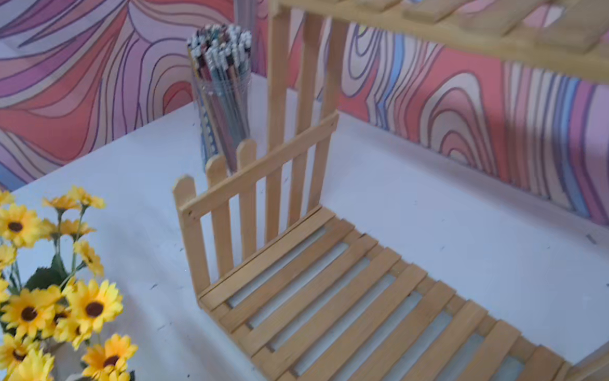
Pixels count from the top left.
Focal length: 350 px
Query: Is the separation between point (296, 240) and the camera under 200 millimeters? (Y/N)
Result: N
Query: Is the separation between point (562, 47) and the camera under 500 millimeters? (Y/N)
Result: Y
Query: Is the separation between point (578, 236) and the camera under 900 millimeters? (Y/N)
Result: Y
Query: Is the separation between point (194, 235) and the camera under 400 millimeters? (Y/N)
Result: Y
Query: Is the separation between point (393, 309) and the camera under 900 millimeters? (Y/N)
Result: Y
Query: Is the separation between point (552, 151) and the camera under 400 millimeters? (Y/N)
Result: N
Query: Guess how far point (343, 102) is from the lens. Measure in mm. Roughly is fine. Digits only.
Result: 761
Query: How far is point (343, 102) to point (552, 151) in mm? Roughly is fine. Digits only.
Result: 332
